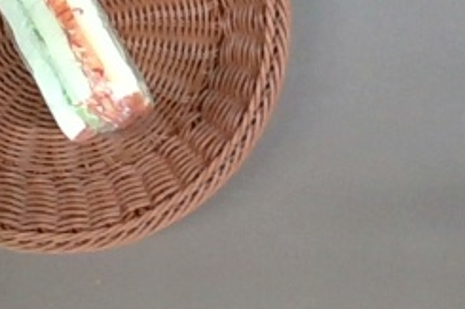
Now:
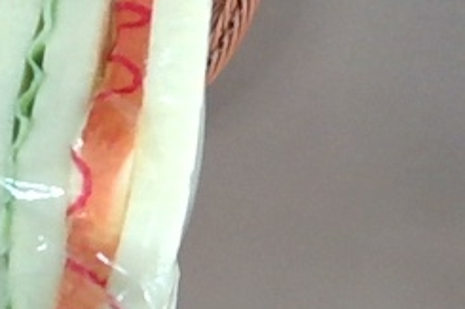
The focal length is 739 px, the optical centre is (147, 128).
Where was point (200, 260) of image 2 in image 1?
out of view
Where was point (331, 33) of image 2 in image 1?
[337, 84]
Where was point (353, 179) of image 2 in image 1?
[380, 208]
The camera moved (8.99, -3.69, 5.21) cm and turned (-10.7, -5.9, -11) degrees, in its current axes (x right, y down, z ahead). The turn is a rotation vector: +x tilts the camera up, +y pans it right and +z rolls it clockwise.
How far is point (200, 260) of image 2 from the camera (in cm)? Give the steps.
Same point in image 1: out of view, so can't triangulate
Depth by eye ≈ 52.6 cm
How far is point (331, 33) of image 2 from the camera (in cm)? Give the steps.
Same point in image 1: (337, 84)
Lens distortion: small
Without the rotation = (337, 84) rotated by (10.7, 5.9, 11) degrees = (445, -13)
Shift in x = 445 - 331 = 114 px
Pixels from centre = 445 - 147 = 298 px
Depth = (focal length * move right - pixels from centre * move ahead) / shift = (739 * 8.99 - 298 * 5.21) / 114 = (6643.61 - 1552.58) / 114 = 5091.03 / 114 = 44.7 cm
